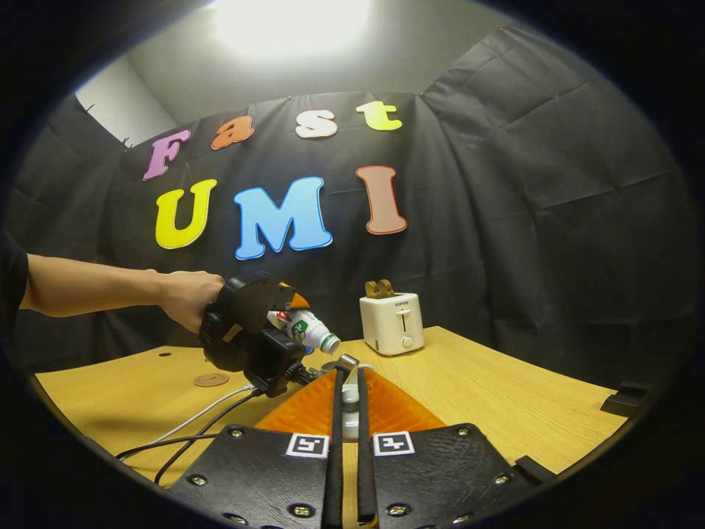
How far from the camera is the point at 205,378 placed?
1.403 ft

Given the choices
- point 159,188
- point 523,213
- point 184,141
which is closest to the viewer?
point 523,213

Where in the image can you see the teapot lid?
[350,429]

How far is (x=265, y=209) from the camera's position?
817 mm

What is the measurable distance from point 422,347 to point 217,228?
2.787ft

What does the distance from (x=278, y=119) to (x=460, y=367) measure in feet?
4.540

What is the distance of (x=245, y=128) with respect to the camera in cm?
93.9

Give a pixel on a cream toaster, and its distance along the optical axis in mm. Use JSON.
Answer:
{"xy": [393, 323], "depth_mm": 545}

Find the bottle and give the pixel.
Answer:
(308,331)

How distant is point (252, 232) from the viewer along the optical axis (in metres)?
0.794

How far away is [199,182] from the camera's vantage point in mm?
816

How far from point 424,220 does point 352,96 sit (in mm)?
967

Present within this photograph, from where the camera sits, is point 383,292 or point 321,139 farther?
point 321,139

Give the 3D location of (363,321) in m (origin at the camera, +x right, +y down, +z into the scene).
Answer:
(0.036, 0.200, 0.703)

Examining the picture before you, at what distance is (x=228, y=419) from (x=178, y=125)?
1.656m

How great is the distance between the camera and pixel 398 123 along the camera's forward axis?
0.955m

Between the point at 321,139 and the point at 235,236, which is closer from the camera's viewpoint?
the point at 235,236

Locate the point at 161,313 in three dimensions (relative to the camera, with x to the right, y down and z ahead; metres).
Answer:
(-0.808, 0.229, 0.721)

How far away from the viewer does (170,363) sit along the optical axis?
522 millimetres

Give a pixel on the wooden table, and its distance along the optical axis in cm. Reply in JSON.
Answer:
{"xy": [496, 404], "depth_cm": 21.2}

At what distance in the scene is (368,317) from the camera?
640 millimetres

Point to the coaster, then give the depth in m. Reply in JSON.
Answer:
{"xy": [211, 380], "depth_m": 0.419}
